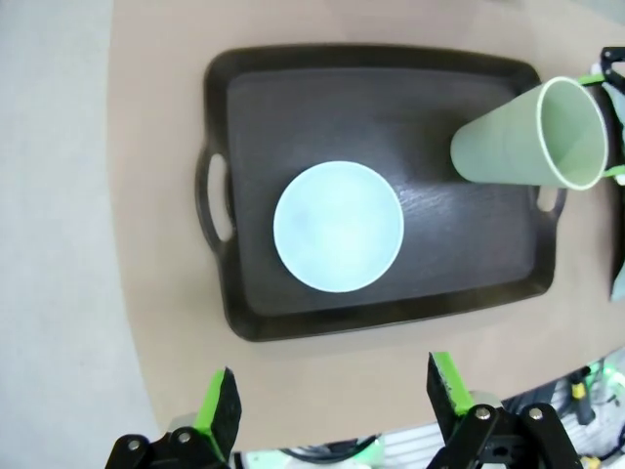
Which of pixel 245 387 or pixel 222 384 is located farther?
pixel 245 387

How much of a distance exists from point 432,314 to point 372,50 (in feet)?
0.99

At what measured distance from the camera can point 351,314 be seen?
37.6cm

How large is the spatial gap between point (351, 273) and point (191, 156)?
7.50 inches

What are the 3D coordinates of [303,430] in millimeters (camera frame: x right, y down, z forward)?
(-4, 230, 392)

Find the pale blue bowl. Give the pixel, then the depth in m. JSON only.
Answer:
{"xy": [338, 226], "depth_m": 0.320}

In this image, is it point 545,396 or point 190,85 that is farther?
point 545,396

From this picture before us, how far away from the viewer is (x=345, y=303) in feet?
1.24

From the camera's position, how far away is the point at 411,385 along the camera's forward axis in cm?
41.9

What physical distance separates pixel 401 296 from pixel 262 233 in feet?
0.57

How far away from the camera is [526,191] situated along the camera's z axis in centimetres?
41.4

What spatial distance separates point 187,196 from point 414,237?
0.816ft

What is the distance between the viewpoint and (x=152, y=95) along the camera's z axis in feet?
1.03

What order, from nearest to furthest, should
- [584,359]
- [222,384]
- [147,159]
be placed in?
[222,384] → [147,159] → [584,359]

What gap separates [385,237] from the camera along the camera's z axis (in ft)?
1.07

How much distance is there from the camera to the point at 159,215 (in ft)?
1.08

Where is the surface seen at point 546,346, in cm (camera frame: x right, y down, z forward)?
(39.9, 17.4, 47.8)

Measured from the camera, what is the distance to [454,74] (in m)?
0.38
